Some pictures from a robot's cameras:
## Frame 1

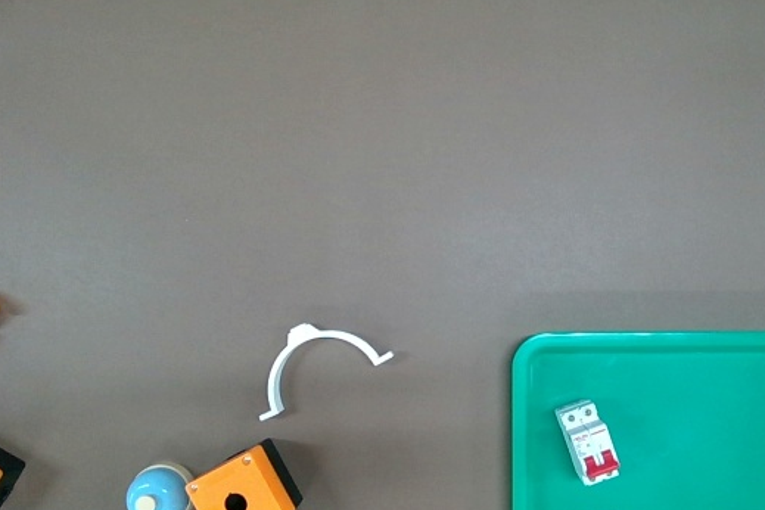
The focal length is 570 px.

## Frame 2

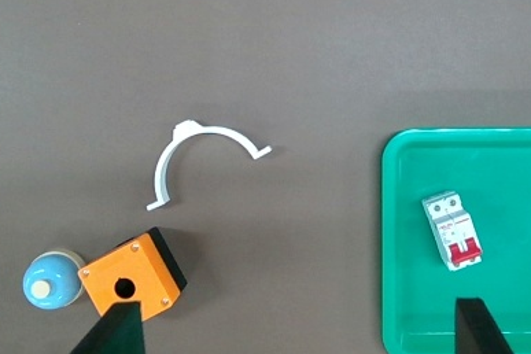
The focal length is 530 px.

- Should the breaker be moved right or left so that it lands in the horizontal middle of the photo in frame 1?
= left
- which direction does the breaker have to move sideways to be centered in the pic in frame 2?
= left
